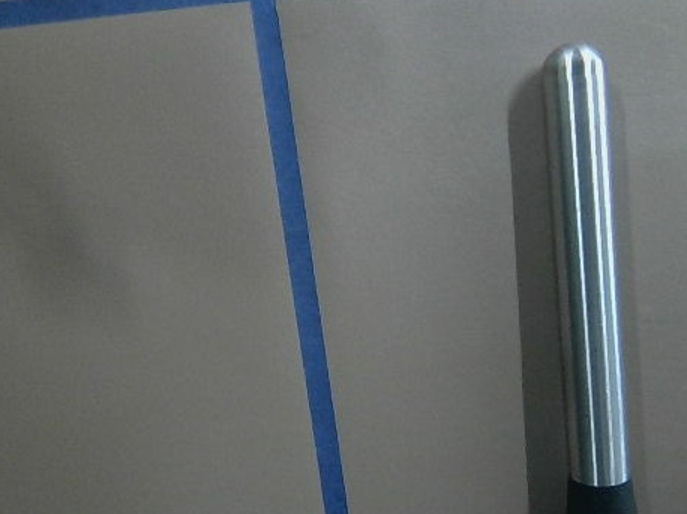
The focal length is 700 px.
From this vantage point, how far off is the point at column 147, row 264, in mm? Roughly is fine. -> Roughly 280 millimeters.
Camera distance of the point at column 341, row 35, in mm? Roughly is fine. -> About 271 millimeters from the camera.
Distance from the point at column 527, row 162 to the point at column 341, row 35, in mm? Roughly is fine. -> Just about 89 millimeters.
Please estimate how far the point at column 470, row 129 lies from the point at column 147, row 264. I need it in mm. Roughly is fine. -> About 138 millimeters.
Distance of the point at column 470, row 129 from the lens, in mm? Roughly is fine. -> 277 millimeters.
